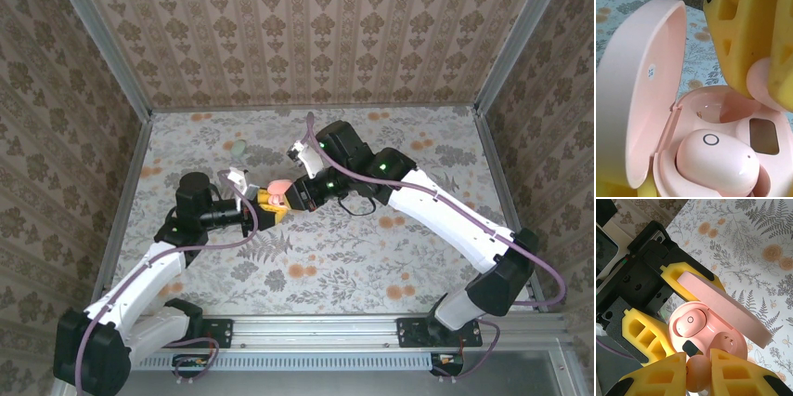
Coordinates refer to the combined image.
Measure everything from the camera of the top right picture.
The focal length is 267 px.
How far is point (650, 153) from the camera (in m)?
0.07
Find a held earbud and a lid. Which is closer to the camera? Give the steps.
Held earbud: at (759, 84), depth: about 8.1 cm
Lid: at (631, 103), depth: about 4.6 cm
Compare the depths: 4.6 < 8.1
Closer: lid
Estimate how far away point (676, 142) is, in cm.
7.3
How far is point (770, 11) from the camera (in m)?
0.09
